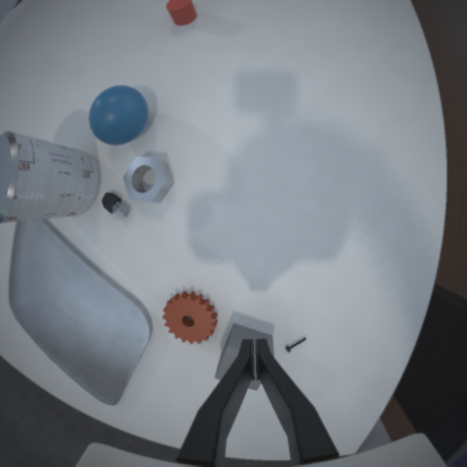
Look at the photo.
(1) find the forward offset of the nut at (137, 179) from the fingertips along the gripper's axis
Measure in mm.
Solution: 68
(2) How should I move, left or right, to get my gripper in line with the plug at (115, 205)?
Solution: left
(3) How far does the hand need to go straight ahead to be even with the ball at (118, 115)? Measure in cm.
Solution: 2.8
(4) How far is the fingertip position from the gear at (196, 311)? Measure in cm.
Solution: 8.1
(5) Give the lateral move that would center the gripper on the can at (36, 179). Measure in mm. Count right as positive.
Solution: -163
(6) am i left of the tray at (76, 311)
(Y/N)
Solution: N
